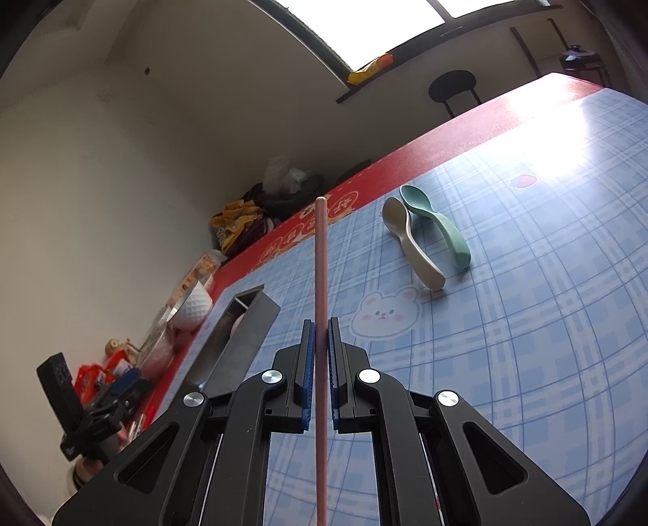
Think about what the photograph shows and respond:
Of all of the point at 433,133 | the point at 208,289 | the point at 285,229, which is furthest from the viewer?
the point at 208,289

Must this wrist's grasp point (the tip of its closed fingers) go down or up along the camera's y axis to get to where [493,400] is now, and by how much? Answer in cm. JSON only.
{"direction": "down", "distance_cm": 3.1}

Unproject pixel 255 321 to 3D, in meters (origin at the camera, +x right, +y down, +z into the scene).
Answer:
(-0.079, 0.065, 0.299)

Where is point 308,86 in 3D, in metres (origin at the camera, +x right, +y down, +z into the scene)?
(-0.054, -0.901, 0.995)

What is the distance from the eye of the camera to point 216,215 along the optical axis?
3.893 ft

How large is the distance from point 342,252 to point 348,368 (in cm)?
25.3

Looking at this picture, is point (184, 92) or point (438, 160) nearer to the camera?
point (438, 160)

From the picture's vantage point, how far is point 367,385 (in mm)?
72

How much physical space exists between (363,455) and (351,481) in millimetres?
19

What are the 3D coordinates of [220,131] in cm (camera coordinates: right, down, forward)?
(-58.4, -81.1, 123.8)

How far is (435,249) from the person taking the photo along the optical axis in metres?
0.21

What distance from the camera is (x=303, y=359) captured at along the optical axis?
9.2cm

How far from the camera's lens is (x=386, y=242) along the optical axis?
27.1 centimetres

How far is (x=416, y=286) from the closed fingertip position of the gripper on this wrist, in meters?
0.10

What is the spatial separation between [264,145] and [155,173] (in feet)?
2.02

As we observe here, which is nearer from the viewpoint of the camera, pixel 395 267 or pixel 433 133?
pixel 395 267

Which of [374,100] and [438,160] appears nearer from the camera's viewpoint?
[438,160]

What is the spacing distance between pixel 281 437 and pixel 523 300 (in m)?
0.20

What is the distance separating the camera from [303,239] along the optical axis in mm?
476

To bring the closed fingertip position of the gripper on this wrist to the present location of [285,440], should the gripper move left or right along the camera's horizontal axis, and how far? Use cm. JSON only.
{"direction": "left", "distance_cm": 2.8}

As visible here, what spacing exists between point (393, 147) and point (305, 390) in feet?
4.13

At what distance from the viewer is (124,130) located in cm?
87.5

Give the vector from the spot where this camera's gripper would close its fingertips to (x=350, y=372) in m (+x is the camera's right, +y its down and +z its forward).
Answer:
(0.010, 0.000, -0.047)

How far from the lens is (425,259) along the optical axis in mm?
179

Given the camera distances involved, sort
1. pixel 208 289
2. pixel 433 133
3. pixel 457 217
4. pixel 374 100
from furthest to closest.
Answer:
pixel 374 100
pixel 208 289
pixel 433 133
pixel 457 217

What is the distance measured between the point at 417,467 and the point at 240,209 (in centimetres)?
120.0

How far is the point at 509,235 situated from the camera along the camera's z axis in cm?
15.2
